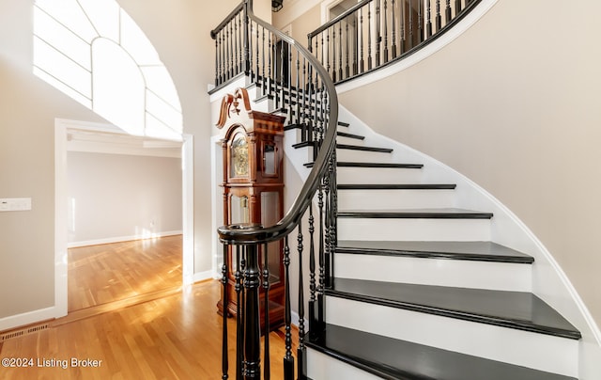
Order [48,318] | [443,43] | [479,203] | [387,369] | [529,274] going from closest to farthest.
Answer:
[387,369]
[529,274]
[479,203]
[443,43]
[48,318]

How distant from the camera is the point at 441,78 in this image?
2.14 meters

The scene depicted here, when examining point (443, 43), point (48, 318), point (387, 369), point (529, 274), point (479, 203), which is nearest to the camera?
point (387, 369)

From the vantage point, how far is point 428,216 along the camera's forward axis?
5.20ft

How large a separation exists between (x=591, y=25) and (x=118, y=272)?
5.10m

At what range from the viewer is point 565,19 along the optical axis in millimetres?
1079

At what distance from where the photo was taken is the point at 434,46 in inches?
87.0

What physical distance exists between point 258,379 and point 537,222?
143cm

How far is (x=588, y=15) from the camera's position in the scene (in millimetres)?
966

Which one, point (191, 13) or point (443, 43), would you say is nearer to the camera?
point (443, 43)

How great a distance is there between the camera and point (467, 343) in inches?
42.3

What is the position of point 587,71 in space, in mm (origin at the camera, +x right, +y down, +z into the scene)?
(1059, -438, 959)

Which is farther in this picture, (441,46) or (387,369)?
(441,46)

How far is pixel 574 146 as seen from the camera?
1.02 metres

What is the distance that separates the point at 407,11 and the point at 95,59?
3.88 metres

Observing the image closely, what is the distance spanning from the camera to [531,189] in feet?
4.27

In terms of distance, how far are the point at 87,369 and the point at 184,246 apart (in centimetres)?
170

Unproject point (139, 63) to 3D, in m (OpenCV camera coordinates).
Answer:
(-1.92, -1.50, 3.10)

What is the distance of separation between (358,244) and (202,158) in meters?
2.77

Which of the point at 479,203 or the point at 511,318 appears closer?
the point at 511,318

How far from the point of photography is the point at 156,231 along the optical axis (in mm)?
6574

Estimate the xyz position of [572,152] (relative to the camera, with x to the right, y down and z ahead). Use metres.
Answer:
(1.08, -0.15, 1.03)

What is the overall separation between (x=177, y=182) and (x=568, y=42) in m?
7.29
